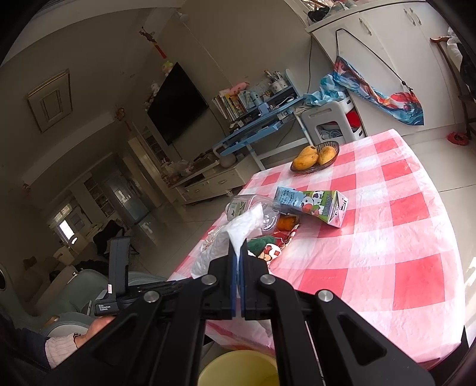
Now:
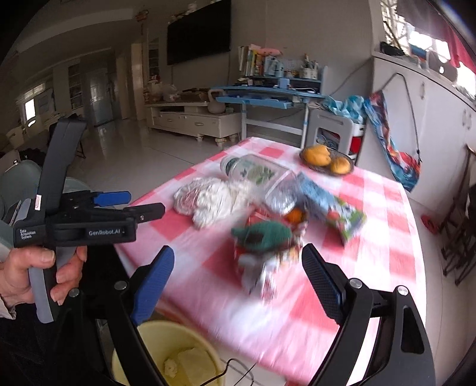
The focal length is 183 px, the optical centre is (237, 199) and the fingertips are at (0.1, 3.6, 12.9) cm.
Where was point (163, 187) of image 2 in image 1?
[194, 249]
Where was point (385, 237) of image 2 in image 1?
[383, 193]
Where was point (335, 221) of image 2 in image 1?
[311, 212]
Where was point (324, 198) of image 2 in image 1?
[297, 198]
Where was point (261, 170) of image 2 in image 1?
[240, 205]
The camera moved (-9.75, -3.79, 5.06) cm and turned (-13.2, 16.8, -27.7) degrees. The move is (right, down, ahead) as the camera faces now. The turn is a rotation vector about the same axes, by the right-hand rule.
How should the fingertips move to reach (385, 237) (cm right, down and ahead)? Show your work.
Same point in image 1: (383, 193)
Lens distortion: too large to triangulate
Depth ≈ 22.5 cm
Right of the camera ≈ 24.4 cm
Down from the camera ≈ 6.3 cm
From the fingertips = (right, down, depth) − fingertips = (24.4, 6.3, 22.5) − (0.1, 3.6, 12.9) = (24.3, 2.7, 9.6) cm
Is that point where the fingertips would close? no
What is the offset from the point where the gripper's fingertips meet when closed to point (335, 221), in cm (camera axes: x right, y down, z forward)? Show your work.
Same point in image 1: (311, 212)
Lens distortion: too large to triangulate
Depth ≈ 20.4 cm
Right of the camera ≈ 12.2 cm
Down from the camera ≈ 2.8 cm
From the fingertips = (right, down, depth) − fingertips = (12.2, 2.8, 20.4) − (0.1, 3.6, 12.9) = (12.1, -0.8, 7.5) cm
Is that point where the fingertips would close? no
